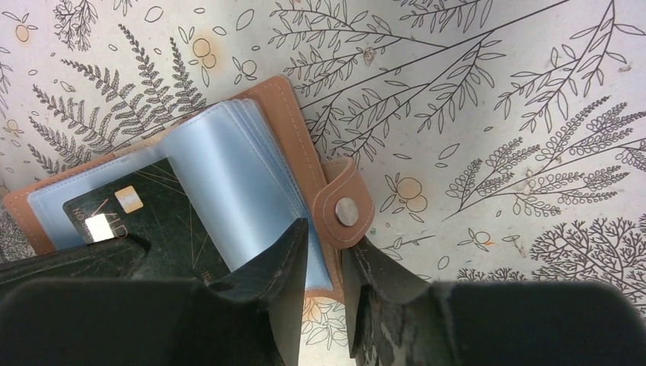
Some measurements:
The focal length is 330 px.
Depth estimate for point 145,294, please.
0.03 meters
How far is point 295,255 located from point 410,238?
0.06 meters
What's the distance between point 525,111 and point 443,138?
0.03 meters
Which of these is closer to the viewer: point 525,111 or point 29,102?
point 525,111
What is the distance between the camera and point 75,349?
0.03 meters
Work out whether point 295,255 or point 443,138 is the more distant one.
point 443,138
